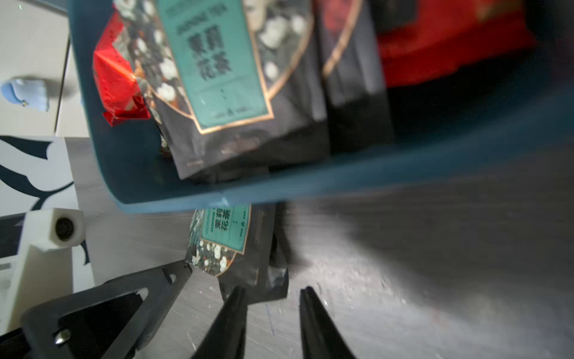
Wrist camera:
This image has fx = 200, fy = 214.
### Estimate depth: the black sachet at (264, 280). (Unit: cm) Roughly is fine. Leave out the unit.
13

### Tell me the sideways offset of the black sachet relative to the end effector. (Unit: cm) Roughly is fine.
left: 1

